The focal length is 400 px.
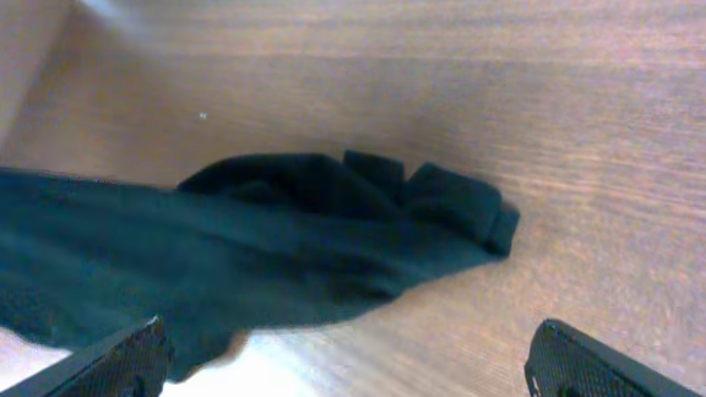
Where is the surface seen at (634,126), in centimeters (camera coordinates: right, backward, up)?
(18.2, -25.6, 4.6)

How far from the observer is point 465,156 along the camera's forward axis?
0.303m

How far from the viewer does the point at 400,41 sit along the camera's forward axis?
36.8 centimetres

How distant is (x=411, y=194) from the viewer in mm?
302

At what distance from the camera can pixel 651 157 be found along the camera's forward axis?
0.246m

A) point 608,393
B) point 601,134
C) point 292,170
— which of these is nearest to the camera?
point 608,393

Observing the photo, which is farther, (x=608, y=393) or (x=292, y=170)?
(x=292, y=170)

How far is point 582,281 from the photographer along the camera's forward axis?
24.2cm

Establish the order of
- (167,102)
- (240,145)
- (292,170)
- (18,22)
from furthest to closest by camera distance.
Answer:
1. (18,22)
2. (167,102)
3. (240,145)
4. (292,170)

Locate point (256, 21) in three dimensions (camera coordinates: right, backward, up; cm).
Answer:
(-11.8, -48.1, 21.7)

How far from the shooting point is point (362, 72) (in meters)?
0.377

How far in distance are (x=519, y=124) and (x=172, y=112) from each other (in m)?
0.415

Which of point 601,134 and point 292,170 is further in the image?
point 292,170

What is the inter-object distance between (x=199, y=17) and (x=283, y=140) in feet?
0.937

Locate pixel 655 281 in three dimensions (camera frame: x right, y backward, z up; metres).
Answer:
(0.172, -0.226, -0.047)

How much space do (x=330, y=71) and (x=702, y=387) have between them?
1.170ft

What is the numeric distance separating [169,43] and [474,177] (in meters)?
0.488

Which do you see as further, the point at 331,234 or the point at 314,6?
the point at 314,6

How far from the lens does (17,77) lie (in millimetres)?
742

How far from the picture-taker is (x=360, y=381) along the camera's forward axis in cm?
28.5

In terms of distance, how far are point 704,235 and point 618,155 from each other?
0.064m

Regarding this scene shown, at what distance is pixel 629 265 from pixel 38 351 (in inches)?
23.85

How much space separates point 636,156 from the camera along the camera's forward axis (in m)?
0.250
